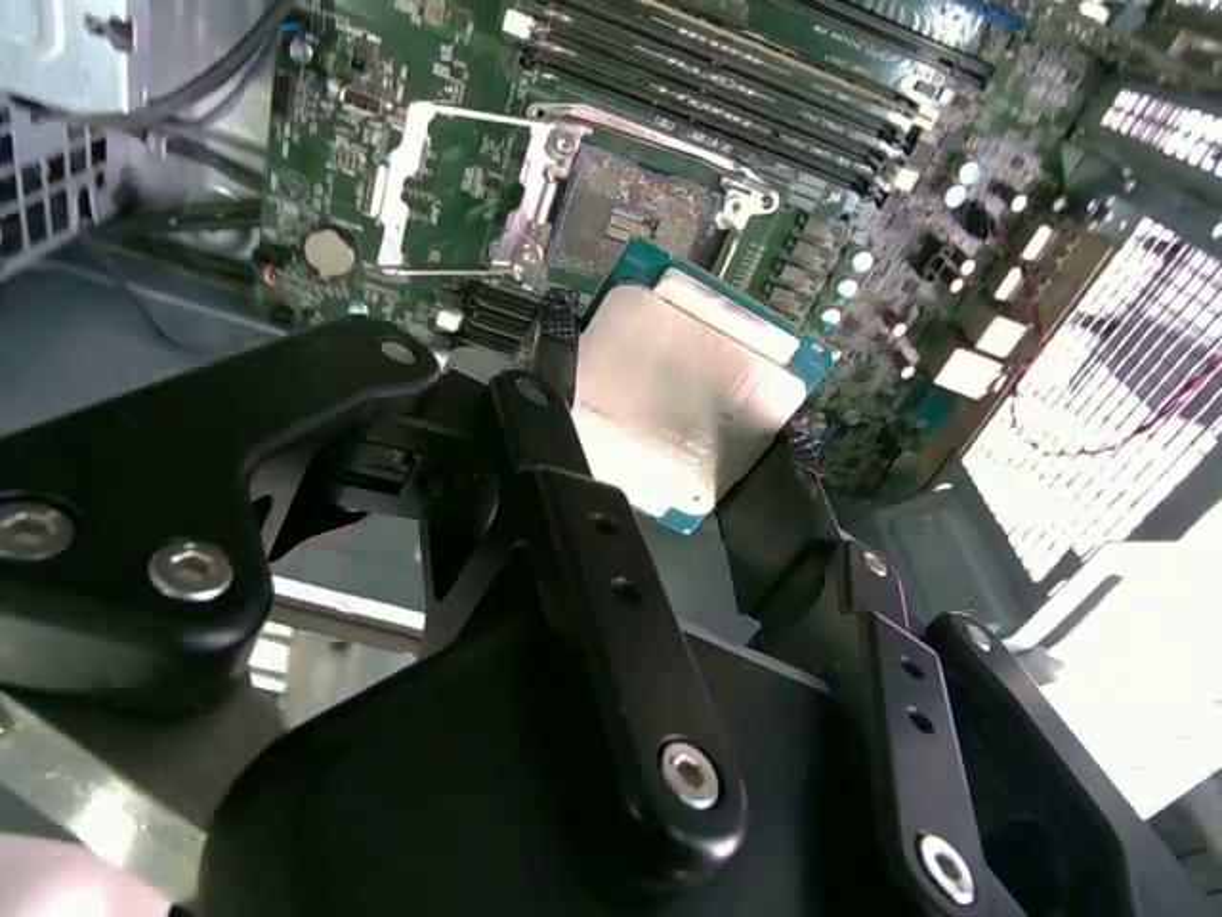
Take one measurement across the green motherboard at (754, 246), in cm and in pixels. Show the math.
True size ≈ 32.2 cm
Edges: (262, 246), (1070, 246)
Apparent size = 1070 - 262 = 808 px
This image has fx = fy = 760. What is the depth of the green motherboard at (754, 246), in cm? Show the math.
Depth = focal length × true size / apparent size = 760 × 32.2 / 808 = 30.3 cm
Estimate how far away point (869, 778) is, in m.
0.074
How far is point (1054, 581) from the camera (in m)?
0.252
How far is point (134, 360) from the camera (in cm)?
28.4
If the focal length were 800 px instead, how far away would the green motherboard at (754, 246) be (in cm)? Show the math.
Depth = focal length × true size / apparent size = 800 × 32.2 / 808 = 31.9 cm
